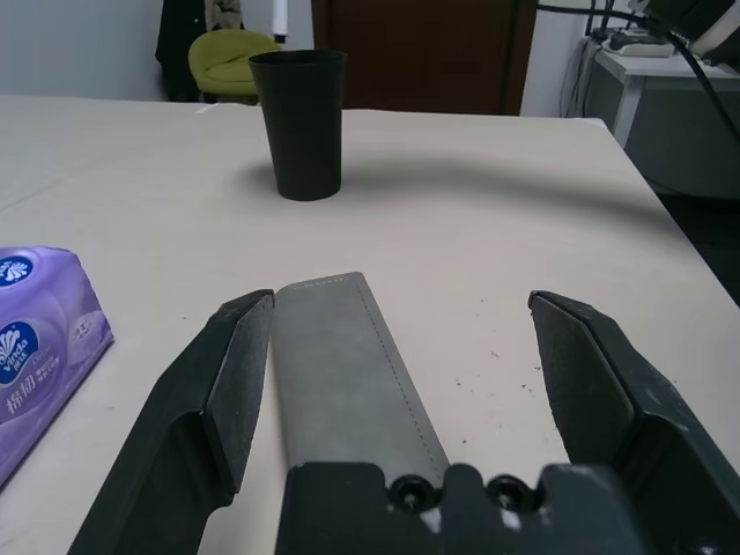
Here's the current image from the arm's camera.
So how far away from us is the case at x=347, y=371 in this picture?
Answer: 20.2 cm
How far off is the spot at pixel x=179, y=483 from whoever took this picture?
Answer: 7.6 cm
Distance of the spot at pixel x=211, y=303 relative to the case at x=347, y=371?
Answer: 13.5 cm
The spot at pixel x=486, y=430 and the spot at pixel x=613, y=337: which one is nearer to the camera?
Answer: the spot at pixel x=613, y=337
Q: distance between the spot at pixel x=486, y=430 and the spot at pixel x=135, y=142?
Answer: 58.2 cm
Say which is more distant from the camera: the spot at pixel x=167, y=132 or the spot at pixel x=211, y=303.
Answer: the spot at pixel x=167, y=132
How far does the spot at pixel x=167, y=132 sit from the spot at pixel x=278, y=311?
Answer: 50.5 cm
